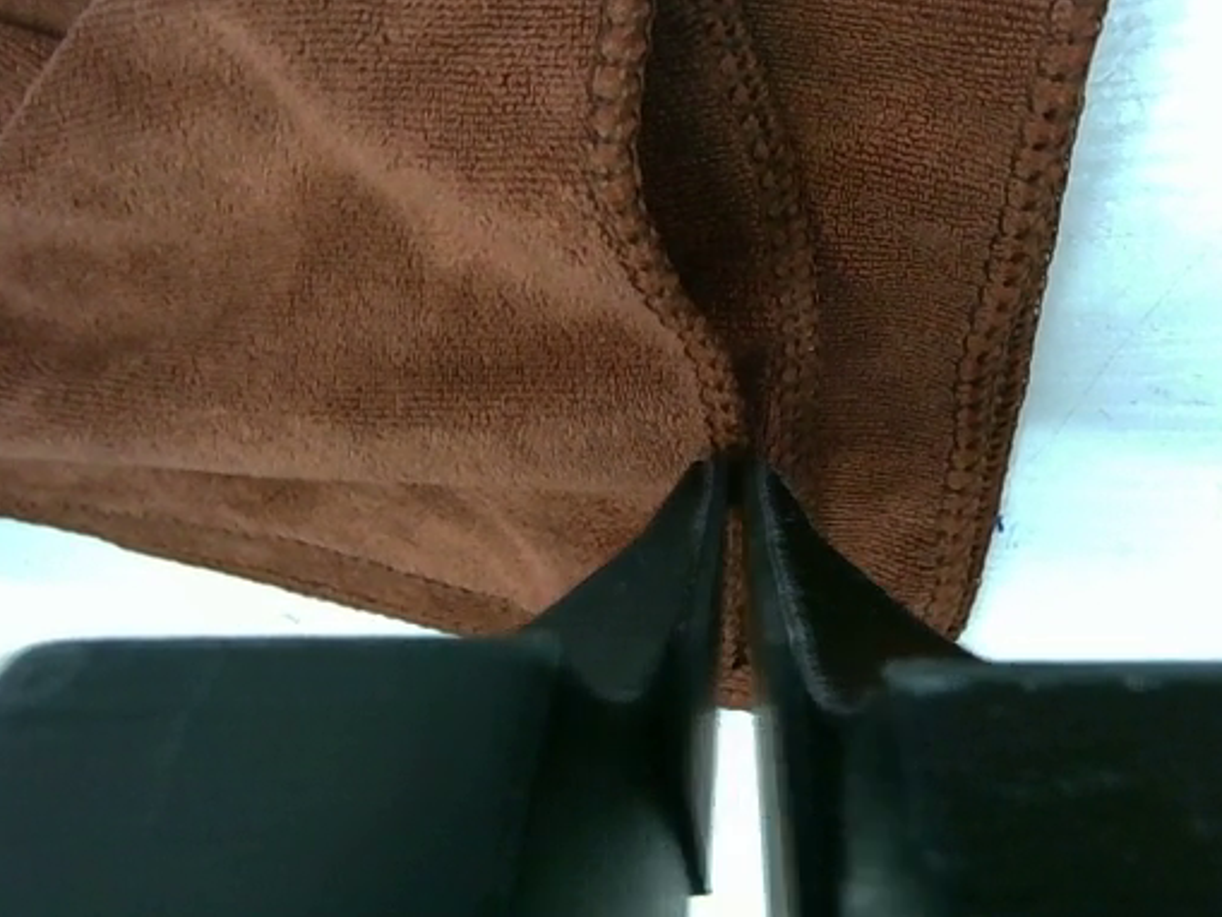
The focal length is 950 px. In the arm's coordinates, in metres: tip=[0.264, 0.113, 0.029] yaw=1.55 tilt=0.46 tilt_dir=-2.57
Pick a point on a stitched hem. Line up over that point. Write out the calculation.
Stitched hem: at (1002, 320)
Where the gripper would land: (767, 415)
Gap right in the picture ≈ 0.037 m
Gap up in the picture ≈ 0.029 m
Picture right, in the arm's axes = (cos(yaw), sin(yaw)) = (cos(1.55), sin(1.55)) = (0.021, 1.000)
Picture up, in the arm's axes = (-sin(yaw), cos(yaw)) = (-1.000, 0.021)
Move = gap right · picture right + gap up · picture up = 0.037 · (0.021, 1.000) + 0.029 · (-1.000, 0.021) = (-0.028, 0.038) m
Goal = tip + move = (0.264, 0.113) + (-0.028, 0.038) = (0.236, 0.151) m
Length of the move = √((-0.028)² + 0.038²) = 0.047 m
Already lined up (within 0.02 m)? 0.047 ≥ 0.02, so no
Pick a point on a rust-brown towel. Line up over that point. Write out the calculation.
Rust-brown towel: at (394, 224)
Where the gripper would land: (767, 415)
Gap right in the picture ≈ -0.055 m
Gap up in the picture ≈ 0.037 m
Picture right, in the arm's axes = (cos(yaw), sin(yaw)) = (cos(1.55), sin(1.55)) = (0.021, 1.000)
Picture up, in the arm's axes = (-sin(yaw), cos(yaw)) = (-1.000, 0.021)
Move = gap right · picture right + gap up · picture up = -0.055 · (0.021, 1.000) + 0.037 · (-1.000, 0.021) = (-0.038, -0.054) m
Goal = tip + move = (0.264, 0.113) + (-0.038, -0.054) = (0.226, 0.059) m
Length of the move = √((-0.038)² + (-0.054)²) = 0.066 m
Already lined up (within 0.02 m)? 0.066 ≥ 0.02, so no
